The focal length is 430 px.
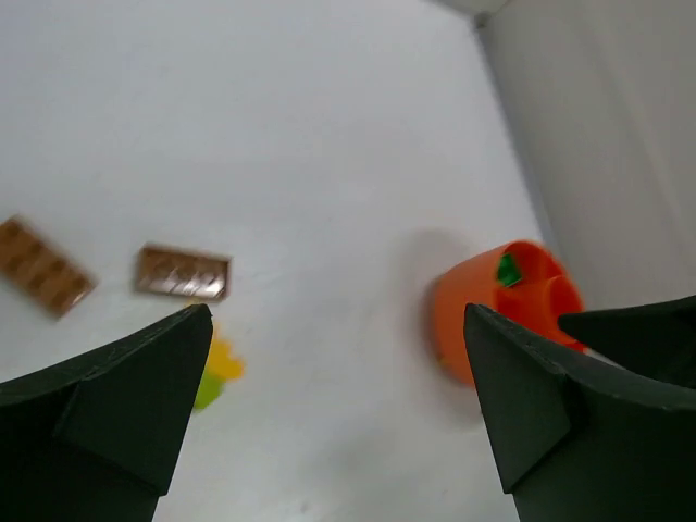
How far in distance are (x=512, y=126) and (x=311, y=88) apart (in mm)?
397

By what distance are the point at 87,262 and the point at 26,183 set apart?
0.064 metres

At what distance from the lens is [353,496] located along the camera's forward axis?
34.8 centimetres

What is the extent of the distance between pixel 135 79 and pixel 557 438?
1.262ft

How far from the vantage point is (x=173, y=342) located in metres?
0.121

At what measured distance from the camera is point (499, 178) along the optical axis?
0.607 metres

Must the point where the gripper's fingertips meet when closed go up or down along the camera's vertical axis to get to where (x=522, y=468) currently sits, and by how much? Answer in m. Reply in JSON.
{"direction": "down", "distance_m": 0.032}

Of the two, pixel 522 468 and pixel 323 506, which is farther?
pixel 323 506

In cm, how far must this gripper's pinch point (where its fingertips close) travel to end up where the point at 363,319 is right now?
25.7

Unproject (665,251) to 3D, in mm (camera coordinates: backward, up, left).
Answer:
(-581, 21, -433)

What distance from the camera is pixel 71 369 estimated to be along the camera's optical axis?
8.9cm

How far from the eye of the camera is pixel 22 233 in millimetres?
262

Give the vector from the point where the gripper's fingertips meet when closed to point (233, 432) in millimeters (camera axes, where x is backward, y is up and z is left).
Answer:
(-160, -104, 80)

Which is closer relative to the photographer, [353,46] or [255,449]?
[255,449]

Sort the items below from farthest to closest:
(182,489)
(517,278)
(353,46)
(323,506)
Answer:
(353,46)
(517,278)
(323,506)
(182,489)

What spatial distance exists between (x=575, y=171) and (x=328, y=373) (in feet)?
1.749

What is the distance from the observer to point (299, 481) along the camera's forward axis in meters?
0.326

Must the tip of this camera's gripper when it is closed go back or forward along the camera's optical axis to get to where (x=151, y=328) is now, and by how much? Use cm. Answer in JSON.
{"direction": "back", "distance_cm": 3.2}

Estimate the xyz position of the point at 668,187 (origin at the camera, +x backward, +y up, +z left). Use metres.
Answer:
(-0.572, 0.108, -0.431)

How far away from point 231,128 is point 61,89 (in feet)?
0.417

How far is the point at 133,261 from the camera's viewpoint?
0.303m

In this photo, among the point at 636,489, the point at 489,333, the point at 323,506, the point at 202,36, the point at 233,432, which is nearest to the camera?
the point at 636,489

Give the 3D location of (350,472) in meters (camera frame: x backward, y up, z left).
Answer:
(-0.352, -0.171, 0.000)

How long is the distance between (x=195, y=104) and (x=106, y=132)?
8.0cm

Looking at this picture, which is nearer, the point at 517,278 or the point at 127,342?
the point at 127,342

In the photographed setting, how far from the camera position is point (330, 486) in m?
0.339

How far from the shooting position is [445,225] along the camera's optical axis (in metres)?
0.510
